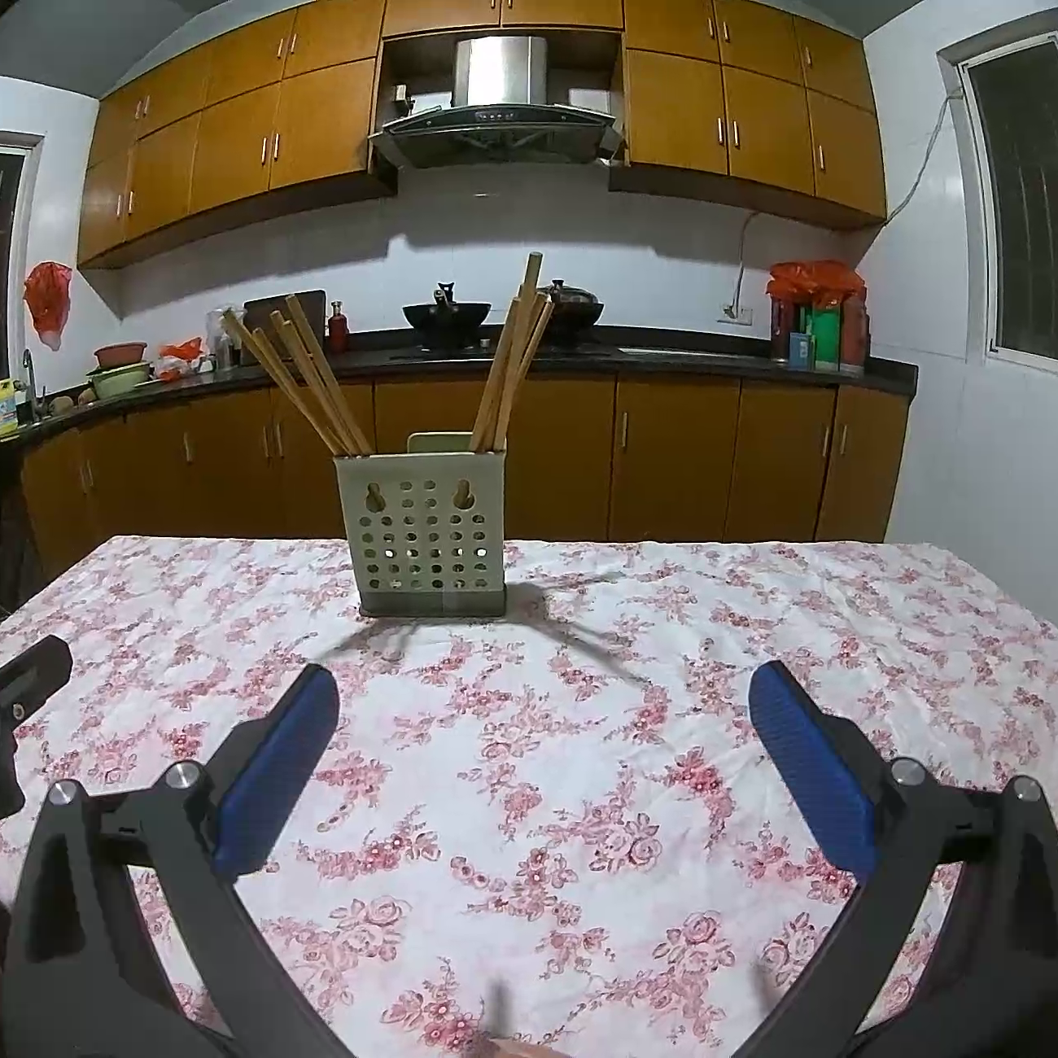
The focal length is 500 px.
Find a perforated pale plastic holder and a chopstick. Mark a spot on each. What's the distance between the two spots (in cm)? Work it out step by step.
Perforated pale plastic holder: at (424, 512), depth: about 37.9 cm
Chopstick: at (256, 343), depth: about 27.9 cm
Difference in the image plane: about 15.0 cm
Depth difference = 37.9 - 27.9 = 10.0 cm
Distance = sqrt(difference in the image plane^2 + depth difference^2) = sqrt(15.0^2 + 10.0^2) = 18.0 cm
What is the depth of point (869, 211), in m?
1.39
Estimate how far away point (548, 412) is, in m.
1.52
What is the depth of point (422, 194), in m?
1.70
